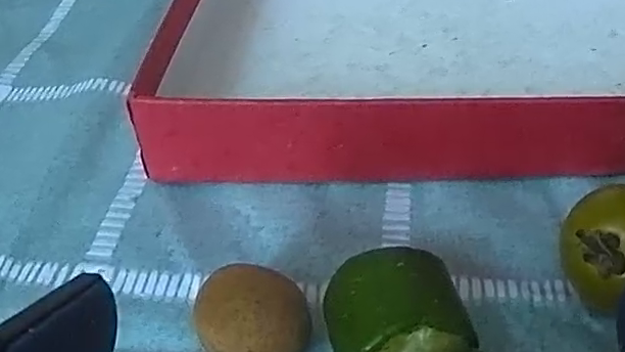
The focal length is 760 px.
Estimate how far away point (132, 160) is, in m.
0.261
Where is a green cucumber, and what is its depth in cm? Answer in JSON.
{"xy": [390, 308], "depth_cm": 16.5}
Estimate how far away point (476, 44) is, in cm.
31.8
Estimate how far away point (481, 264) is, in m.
0.213
